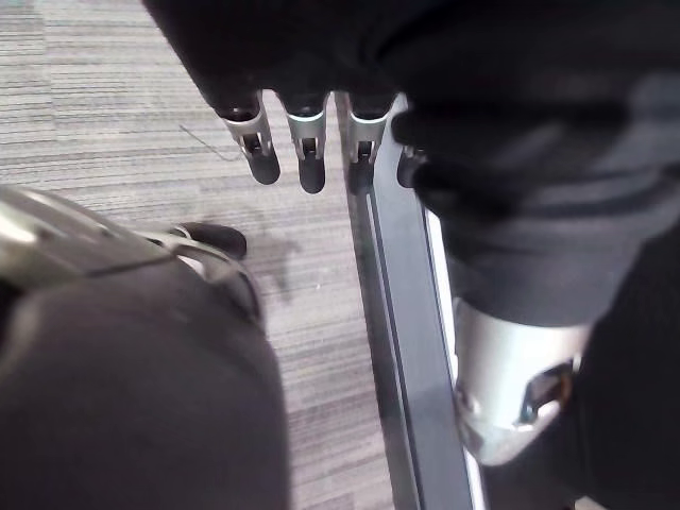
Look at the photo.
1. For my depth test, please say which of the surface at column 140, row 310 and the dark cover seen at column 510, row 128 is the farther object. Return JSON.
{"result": "surface at column 140, row 310"}
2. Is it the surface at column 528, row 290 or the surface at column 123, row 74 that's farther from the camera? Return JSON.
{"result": "surface at column 123, row 74"}
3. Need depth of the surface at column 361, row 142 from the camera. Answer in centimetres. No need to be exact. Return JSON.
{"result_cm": 14}
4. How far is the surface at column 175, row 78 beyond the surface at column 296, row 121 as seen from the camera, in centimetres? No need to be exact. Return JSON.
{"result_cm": 42}
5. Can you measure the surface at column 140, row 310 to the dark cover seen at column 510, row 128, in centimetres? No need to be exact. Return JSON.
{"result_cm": 13}
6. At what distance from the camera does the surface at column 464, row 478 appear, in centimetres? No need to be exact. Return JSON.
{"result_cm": 50}
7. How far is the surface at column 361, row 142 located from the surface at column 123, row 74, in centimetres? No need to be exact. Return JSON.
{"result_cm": 60}
